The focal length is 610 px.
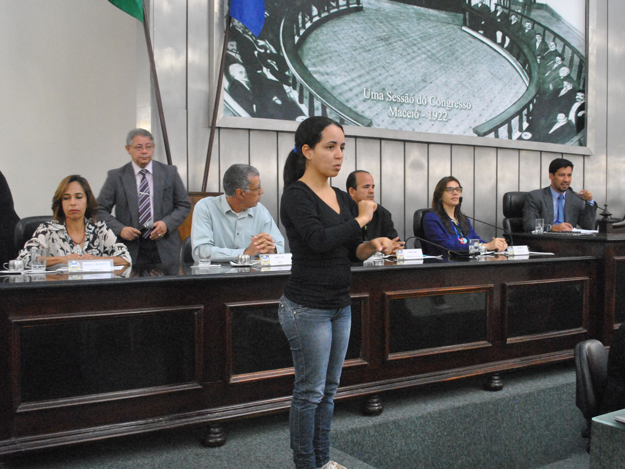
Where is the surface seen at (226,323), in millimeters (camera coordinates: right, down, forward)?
(-324, 341, 2325)

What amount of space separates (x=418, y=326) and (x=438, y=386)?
15.2 inches

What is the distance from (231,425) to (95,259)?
2.81 feet

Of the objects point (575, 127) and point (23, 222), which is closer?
point (23, 222)

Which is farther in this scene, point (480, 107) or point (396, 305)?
point (480, 107)

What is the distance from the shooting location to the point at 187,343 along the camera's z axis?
2273 mm

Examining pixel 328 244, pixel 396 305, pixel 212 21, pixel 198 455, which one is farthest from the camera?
pixel 212 21

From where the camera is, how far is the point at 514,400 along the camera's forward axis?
115 inches

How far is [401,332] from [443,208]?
1.21 meters

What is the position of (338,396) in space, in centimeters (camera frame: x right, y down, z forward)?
(11, 68, 252)

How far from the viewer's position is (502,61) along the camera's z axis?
5181 mm

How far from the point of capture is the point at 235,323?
2.36m

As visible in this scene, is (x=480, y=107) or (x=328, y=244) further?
(x=480, y=107)

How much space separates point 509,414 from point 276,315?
1328mm

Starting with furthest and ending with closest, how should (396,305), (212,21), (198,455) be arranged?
(212,21) > (396,305) > (198,455)

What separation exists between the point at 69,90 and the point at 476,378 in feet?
11.1

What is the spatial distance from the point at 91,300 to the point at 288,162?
2.86ft

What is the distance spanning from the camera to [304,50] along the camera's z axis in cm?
433

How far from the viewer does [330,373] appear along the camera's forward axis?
1.85 meters

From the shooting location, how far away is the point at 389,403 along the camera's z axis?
9.07 feet

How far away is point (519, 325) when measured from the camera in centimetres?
311

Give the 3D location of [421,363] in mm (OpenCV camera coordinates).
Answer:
(505, 596, 2775)

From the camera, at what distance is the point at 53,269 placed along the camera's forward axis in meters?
2.44
